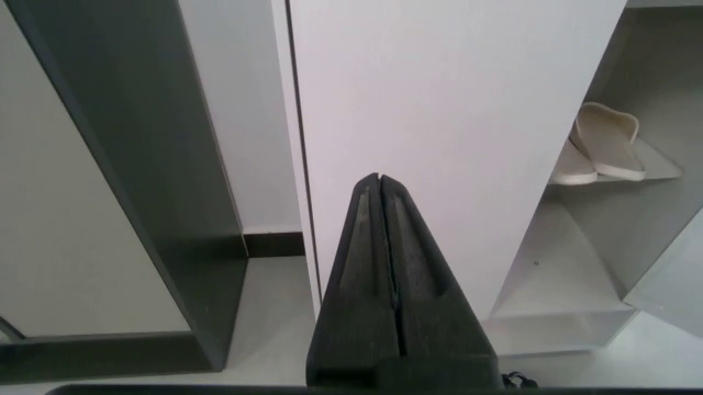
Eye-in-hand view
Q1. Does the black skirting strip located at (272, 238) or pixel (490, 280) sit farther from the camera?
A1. The black skirting strip located at (272, 238).

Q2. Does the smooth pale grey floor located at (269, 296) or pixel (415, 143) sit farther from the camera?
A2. The smooth pale grey floor located at (269, 296).

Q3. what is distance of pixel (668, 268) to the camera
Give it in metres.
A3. Around 0.460 metres.

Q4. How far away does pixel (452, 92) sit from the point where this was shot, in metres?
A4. Around 0.289 metres.

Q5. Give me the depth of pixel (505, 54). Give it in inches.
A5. Around 10.6 inches.

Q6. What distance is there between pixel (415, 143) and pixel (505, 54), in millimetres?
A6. Around 96 millimetres.

